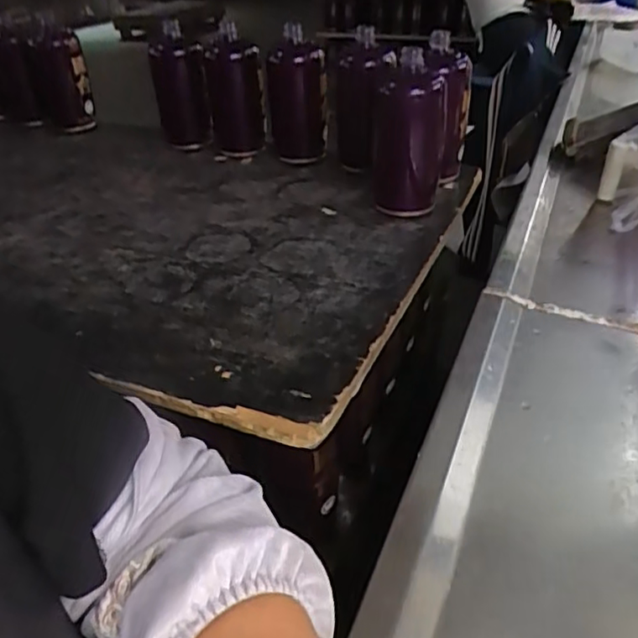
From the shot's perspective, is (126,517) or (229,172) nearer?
(126,517)

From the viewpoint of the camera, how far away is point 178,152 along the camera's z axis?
3.316ft

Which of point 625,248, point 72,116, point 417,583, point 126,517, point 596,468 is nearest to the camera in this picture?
point 126,517

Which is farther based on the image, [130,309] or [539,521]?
[130,309]

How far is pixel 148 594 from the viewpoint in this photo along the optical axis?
24.7 centimetres

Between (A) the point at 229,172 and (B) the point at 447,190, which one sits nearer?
(B) the point at 447,190

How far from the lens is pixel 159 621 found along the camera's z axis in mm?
236

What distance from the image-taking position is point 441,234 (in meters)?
0.696

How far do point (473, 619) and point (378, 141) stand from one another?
595 mm

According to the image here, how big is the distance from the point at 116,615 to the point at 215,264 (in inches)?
17.63

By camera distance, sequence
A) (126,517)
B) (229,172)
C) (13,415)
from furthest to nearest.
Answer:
(229,172), (126,517), (13,415)

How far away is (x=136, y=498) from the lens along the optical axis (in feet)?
0.921

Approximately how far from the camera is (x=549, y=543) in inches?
21.75

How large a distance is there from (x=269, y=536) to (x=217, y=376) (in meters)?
0.242

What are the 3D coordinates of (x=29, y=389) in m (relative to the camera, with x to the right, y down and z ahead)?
(-0.110, 0.027, 0.231)

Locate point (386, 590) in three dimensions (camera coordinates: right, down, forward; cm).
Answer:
(4.0, 16.1, 36.1)

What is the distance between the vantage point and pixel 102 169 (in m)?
0.949

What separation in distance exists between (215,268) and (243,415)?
0.251m

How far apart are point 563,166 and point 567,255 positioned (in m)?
0.271

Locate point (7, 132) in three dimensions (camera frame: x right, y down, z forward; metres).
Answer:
(-0.600, -0.359, 1.169)

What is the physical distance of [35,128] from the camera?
1133 millimetres

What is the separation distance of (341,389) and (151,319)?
21.0cm

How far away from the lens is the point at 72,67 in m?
1.050
